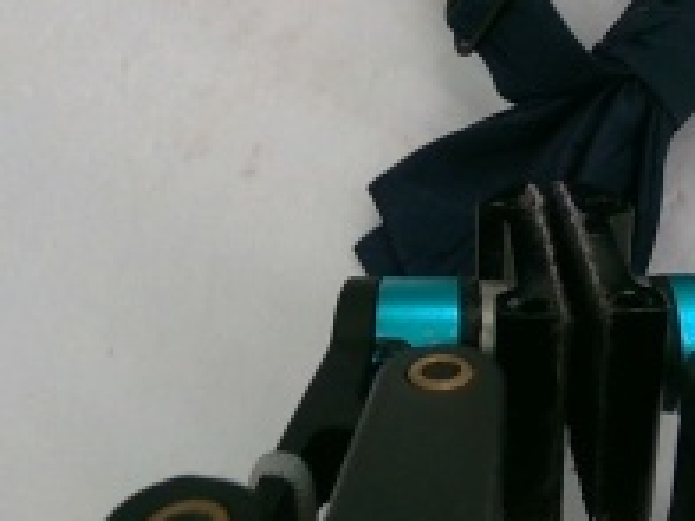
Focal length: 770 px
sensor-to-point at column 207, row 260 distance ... 15.1 cm
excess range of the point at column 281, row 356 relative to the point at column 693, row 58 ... 3.5 cm
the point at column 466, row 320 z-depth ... 8.4 cm
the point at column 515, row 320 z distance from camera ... 7.7 cm
